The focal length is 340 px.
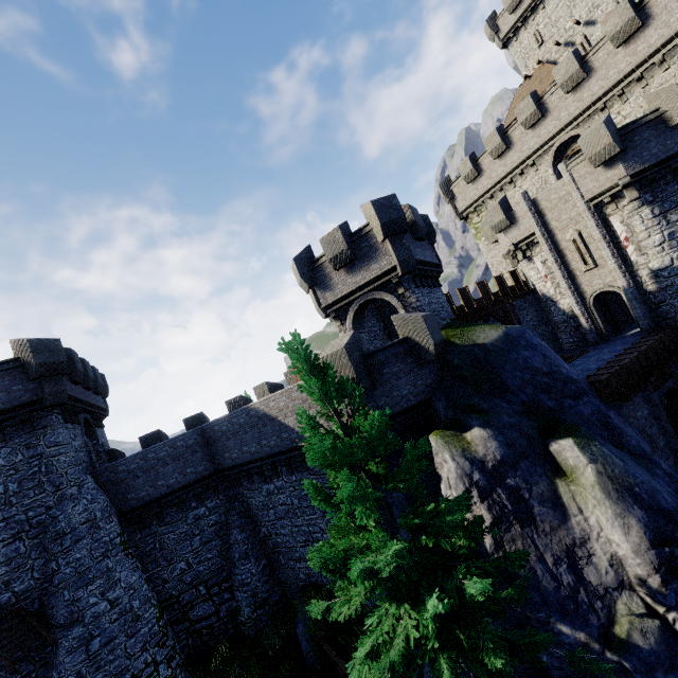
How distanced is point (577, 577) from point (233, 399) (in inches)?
777

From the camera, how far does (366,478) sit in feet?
26.0

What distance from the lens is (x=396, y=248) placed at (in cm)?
1584

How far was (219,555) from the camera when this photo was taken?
1814cm

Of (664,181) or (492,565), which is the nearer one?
(492,565)

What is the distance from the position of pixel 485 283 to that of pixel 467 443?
668 inches

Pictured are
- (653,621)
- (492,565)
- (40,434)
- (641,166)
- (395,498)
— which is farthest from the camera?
(641,166)

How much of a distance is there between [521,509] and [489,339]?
6.68 metres

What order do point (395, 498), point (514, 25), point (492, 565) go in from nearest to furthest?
point (492, 565), point (395, 498), point (514, 25)

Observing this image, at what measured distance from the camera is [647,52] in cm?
1906

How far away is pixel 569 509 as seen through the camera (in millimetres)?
10258

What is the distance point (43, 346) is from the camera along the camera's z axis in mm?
15758

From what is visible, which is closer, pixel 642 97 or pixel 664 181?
pixel 664 181

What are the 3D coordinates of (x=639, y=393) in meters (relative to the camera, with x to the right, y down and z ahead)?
(13.79, 2.51, 15.57)

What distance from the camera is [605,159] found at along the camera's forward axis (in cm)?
1850

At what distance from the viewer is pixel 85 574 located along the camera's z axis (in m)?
14.4

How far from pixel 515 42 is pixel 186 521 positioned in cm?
5118

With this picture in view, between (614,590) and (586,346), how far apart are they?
17204 mm

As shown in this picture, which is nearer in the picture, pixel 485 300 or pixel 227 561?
pixel 227 561

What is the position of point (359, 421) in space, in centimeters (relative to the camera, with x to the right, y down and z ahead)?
(51, 202, 835)

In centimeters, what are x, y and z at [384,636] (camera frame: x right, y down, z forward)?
(87, 577, 659)

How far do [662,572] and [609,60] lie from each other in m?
26.9

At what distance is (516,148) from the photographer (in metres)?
26.4
